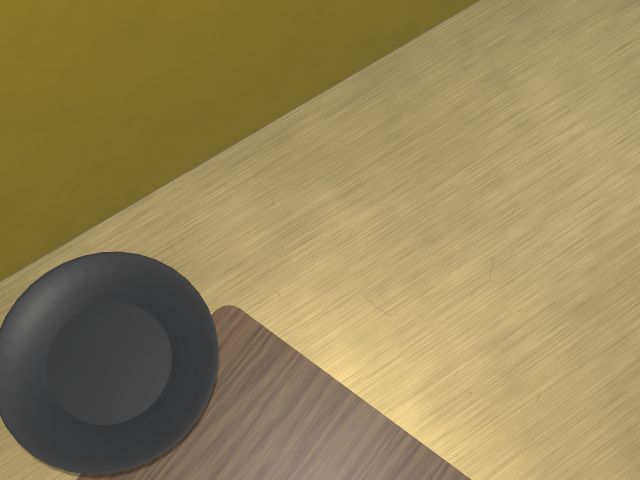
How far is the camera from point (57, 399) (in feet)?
1.988

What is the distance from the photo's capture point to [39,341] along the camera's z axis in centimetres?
61.7

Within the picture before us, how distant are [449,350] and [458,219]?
104 mm

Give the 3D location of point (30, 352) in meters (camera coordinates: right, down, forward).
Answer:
(-0.206, 0.080, 0.612)

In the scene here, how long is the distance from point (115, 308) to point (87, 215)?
1.551 ft

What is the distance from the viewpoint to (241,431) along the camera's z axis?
603mm

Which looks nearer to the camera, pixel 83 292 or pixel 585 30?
pixel 83 292

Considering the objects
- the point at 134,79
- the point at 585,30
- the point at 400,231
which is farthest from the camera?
the point at 134,79

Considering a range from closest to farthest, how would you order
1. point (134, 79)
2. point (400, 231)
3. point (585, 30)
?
1. point (400, 231)
2. point (585, 30)
3. point (134, 79)

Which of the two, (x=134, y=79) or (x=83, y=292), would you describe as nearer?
(x=83, y=292)

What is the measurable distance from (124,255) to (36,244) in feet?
1.553

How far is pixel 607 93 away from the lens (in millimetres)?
705

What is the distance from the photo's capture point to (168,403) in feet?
1.972

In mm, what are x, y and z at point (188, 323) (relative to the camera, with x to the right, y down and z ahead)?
(-95, 60, 619)

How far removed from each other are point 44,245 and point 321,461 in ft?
1.986

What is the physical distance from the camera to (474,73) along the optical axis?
71.0 centimetres

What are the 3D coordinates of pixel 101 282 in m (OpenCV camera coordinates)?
(-0.160, 0.031, 0.630)

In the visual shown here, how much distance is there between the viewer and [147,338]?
622 mm

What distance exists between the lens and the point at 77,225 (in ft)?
3.544

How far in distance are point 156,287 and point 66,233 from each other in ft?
1.627

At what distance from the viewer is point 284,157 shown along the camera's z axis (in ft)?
2.233

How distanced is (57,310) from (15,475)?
117mm

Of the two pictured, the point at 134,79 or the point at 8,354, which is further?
the point at 134,79
